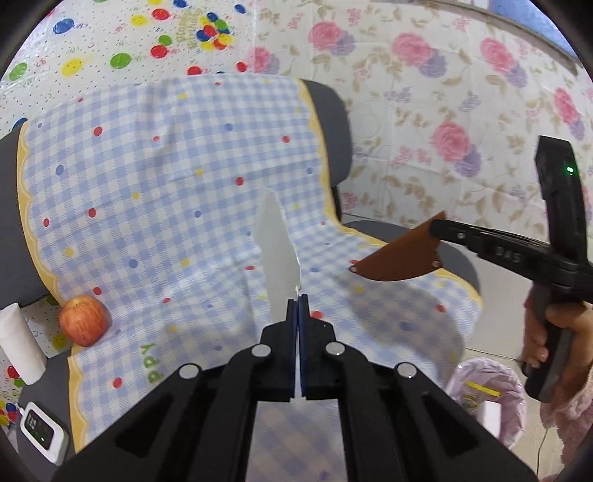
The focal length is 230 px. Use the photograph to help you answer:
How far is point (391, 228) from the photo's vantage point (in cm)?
47.8

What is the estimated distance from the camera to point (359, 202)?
66.2cm

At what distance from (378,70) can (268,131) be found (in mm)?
382

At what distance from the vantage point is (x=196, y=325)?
25.1cm

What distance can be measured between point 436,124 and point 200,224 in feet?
1.952

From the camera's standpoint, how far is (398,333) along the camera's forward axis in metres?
0.238

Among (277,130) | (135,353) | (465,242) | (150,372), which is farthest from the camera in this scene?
(277,130)

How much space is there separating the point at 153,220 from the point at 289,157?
27.2cm

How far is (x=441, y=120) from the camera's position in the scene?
42.5 cm

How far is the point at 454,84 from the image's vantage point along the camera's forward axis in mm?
353

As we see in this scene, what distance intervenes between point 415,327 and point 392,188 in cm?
45.4

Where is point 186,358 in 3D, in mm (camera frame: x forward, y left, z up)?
(206, 118, -116)

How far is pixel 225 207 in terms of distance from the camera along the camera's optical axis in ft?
1.203

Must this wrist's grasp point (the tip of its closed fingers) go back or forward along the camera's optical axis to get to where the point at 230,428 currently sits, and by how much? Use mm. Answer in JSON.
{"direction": "back", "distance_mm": 88}

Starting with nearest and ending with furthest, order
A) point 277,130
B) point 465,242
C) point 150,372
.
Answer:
point 465,242 < point 150,372 < point 277,130

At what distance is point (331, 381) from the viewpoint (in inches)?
2.55

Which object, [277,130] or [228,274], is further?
[277,130]

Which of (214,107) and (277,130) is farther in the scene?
(277,130)

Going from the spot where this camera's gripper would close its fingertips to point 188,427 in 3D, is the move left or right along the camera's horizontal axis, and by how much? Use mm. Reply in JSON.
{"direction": "left", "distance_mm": 30}

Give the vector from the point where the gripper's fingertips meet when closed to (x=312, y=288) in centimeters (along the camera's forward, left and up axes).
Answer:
(18.9, -2.3, -1.9)

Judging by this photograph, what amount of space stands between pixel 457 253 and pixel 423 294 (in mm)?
178

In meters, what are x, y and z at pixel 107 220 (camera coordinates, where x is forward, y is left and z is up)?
(0.231, 0.257, 0.040)

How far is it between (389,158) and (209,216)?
0.486 metres

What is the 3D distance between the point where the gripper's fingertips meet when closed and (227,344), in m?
0.140

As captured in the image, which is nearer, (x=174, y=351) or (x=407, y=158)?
(x=174, y=351)

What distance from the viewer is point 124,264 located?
0.266 metres

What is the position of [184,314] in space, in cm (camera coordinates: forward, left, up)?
(27.0, 14.8, -8.5)
